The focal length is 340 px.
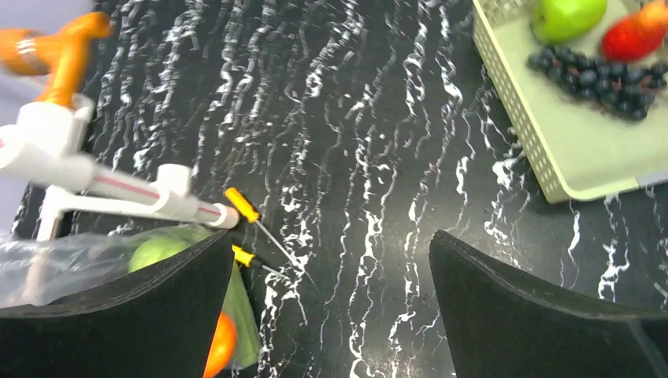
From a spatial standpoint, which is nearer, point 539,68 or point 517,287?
point 517,287

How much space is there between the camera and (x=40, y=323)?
2.05 inches

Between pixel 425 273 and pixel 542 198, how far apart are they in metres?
0.178

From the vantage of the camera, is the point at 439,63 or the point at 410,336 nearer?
the point at 410,336

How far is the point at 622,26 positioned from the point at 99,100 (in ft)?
2.831

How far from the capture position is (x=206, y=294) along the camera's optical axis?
118mm

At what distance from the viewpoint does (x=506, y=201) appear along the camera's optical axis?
0.445 m

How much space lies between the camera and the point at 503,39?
49.1cm

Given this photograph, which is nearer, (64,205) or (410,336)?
(410,336)

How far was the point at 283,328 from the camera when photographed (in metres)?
0.483

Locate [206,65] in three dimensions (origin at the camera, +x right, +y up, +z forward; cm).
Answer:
(-23.6, 23.4, 62.7)

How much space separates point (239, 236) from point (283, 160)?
138mm

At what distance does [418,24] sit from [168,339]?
56.7 cm

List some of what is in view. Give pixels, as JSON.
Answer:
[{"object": "basket", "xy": [551, 150]}]

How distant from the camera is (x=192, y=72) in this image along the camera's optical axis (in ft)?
2.077

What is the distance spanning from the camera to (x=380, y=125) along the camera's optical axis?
51.4 cm

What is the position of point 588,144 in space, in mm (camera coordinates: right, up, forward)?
(324, 61, 431)

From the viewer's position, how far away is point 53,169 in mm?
257
